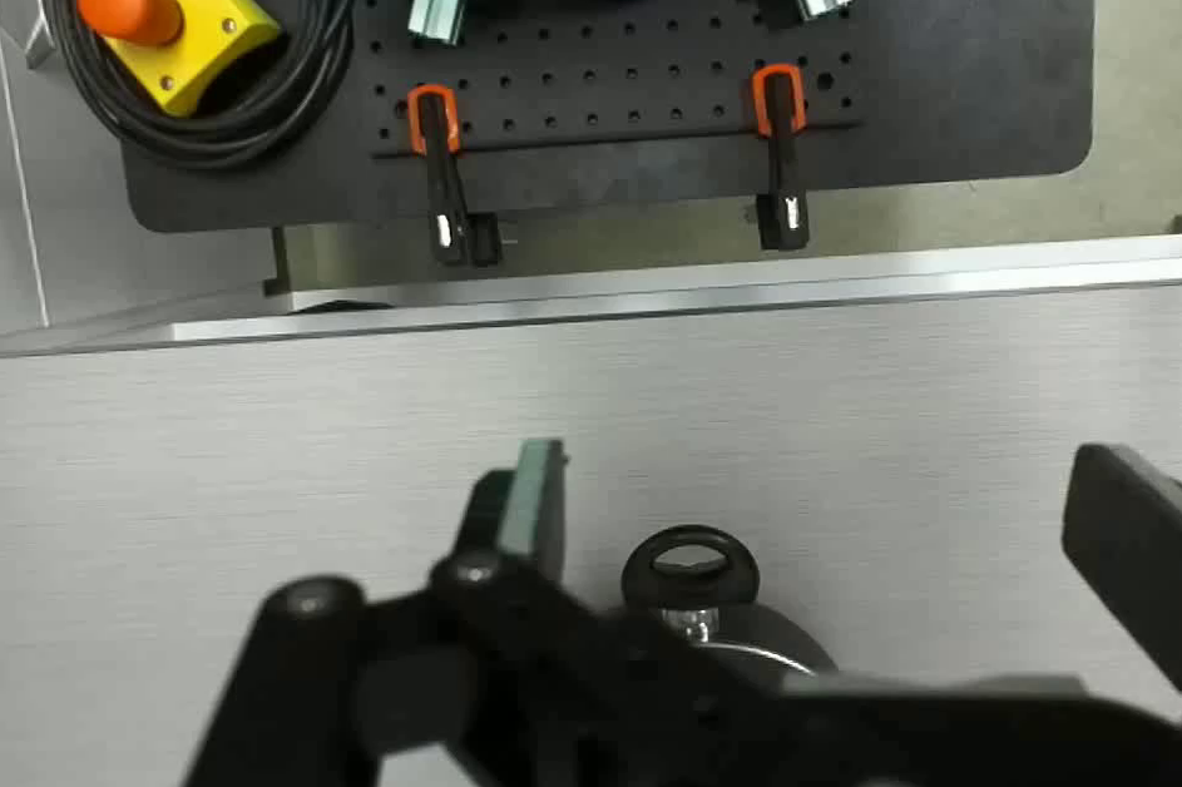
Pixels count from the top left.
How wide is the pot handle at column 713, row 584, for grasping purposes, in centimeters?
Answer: 5.2 centimeters
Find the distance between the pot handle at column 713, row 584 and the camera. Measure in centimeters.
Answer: 55.3 centimeters
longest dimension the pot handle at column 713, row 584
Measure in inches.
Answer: 3.2 inches
